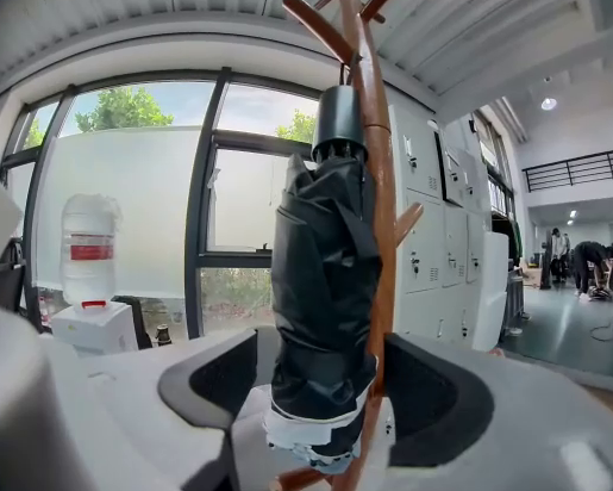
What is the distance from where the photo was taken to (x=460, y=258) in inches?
32.00

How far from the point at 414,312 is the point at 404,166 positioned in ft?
2.126

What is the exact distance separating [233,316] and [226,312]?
2.18 inches

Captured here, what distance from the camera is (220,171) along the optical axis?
3.722ft

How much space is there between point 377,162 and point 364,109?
4.9cm

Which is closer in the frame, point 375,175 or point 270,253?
point 375,175

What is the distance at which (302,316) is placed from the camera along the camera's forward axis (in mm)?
87

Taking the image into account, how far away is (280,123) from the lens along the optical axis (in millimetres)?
1279

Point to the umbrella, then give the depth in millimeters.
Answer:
[323, 255], 86 millimeters

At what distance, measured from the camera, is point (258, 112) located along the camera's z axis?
1226 millimetres

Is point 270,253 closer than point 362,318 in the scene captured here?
No

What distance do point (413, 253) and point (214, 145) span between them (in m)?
1.367

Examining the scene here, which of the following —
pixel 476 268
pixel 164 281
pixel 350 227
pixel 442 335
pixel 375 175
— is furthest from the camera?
pixel 164 281

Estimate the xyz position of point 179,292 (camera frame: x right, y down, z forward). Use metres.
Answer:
(-0.856, 0.312, 1.062)

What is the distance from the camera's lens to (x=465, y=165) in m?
0.880

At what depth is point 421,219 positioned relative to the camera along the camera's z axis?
70.6 cm

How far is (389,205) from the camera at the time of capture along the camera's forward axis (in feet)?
0.375

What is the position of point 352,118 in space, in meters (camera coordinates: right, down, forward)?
(0.028, -0.079, 0.096)
